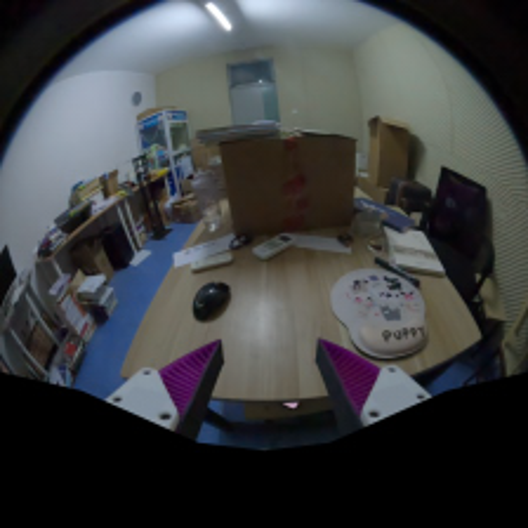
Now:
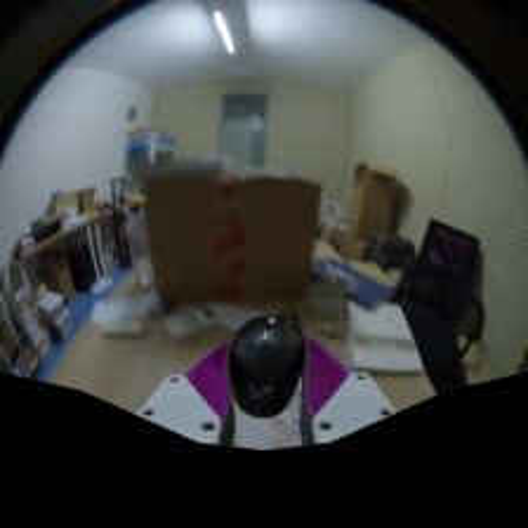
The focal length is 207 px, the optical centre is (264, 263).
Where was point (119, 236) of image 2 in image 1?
[149, 209]
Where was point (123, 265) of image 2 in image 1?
[157, 234]
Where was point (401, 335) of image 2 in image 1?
[425, 249]
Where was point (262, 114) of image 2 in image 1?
[270, 77]
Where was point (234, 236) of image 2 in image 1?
[297, 178]
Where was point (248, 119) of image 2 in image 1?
[256, 83]
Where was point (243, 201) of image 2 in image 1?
[302, 152]
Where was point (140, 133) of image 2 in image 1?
[150, 113]
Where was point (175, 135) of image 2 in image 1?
[185, 108]
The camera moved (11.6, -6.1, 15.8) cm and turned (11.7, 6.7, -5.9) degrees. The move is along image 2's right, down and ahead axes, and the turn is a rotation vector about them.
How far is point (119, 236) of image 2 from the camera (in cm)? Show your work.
In image 1: (149, 209)
Lens distortion: too large to triangulate
Depth by eye ~ 212.3 cm
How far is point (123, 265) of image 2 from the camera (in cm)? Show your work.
In image 1: (157, 234)
Lens distortion: too large to triangulate
Depth by eye ~ 219.6 cm
